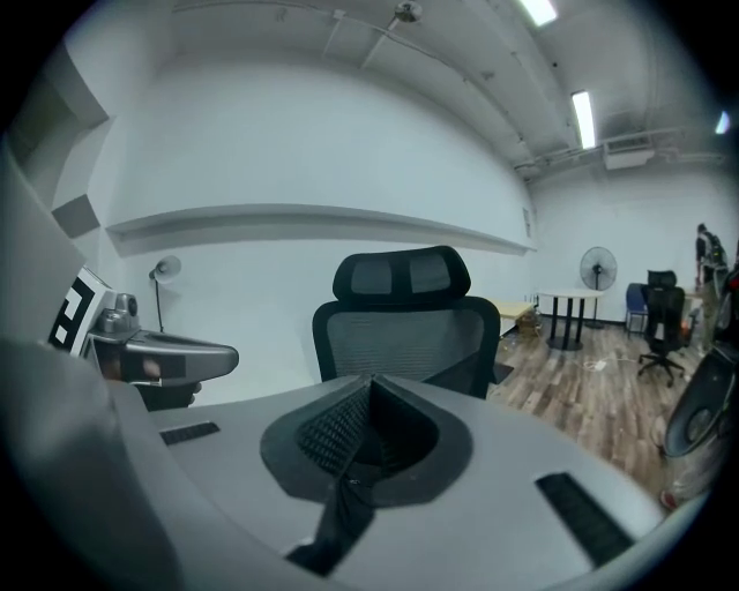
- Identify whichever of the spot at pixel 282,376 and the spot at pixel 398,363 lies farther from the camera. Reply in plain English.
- Between the spot at pixel 282,376 and the spot at pixel 398,363, the one lying at greater depth is the spot at pixel 282,376.
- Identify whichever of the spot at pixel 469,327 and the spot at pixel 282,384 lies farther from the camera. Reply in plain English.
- Between the spot at pixel 469,327 and the spot at pixel 282,384, the one lying at greater depth is the spot at pixel 282,384.
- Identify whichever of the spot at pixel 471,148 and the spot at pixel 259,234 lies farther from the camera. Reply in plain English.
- Between the spot at pixel 471,148 and the spot at pixel 259,234, the one lying at greater depth is the spot at pixel 471,148.
